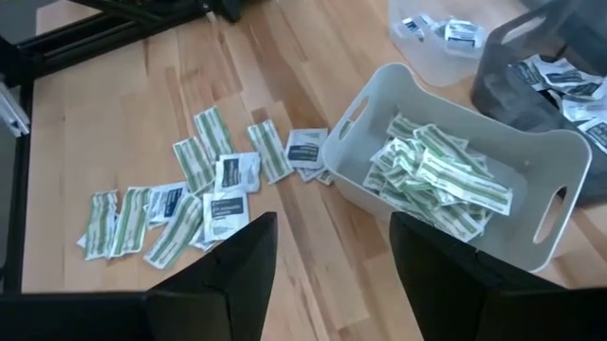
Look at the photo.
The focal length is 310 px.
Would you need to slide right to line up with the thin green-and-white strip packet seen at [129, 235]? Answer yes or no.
No

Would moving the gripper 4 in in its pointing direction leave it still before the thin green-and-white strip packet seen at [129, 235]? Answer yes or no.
Yes

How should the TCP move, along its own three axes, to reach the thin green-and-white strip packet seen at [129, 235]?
8.9 in to the left, 5.6 in down and 8.5 in forward

